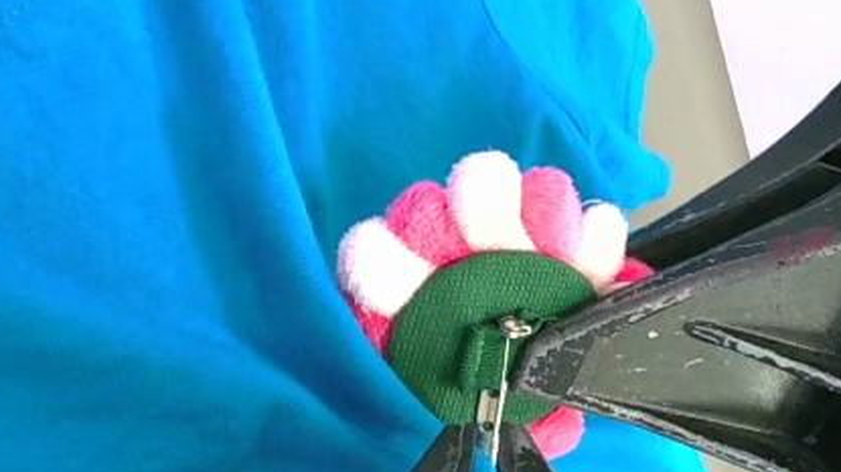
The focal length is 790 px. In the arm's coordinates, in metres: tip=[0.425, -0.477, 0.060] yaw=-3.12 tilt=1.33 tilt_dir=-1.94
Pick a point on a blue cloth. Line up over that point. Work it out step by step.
Blue cloth: pixel (124, 80)
Where the gripper would land: (380, 449)
Offset right in the picture: about -0.064 m
Offset up in the picture: about 0.052 m
Picture right, in the arm's axes = (cos(yaw), sin(yaw)) = (cos(-3.12), sin(-3.12)) = (-1.000, -0.022)
Picture up, in the arm's axes = (-sin(yaw), cos(yaw)) = (0.022, -1.000)
Move = offset right * picture right + offset up * picture up = -0.064 * (-1.000, -0.022) + 0.052 * (0.022, -1.000) = (0.065, -0.051) m
New position = tip + move = (0.425, -0.477) + (0.065, -0.051) = (0.490, -0.528) m
Length of the move = sqrt(0.065^2 + (-0.051)^2) = 0.083 m
Lined up before the move (within 0.02 m)? 0.083 >= 0.02, so no
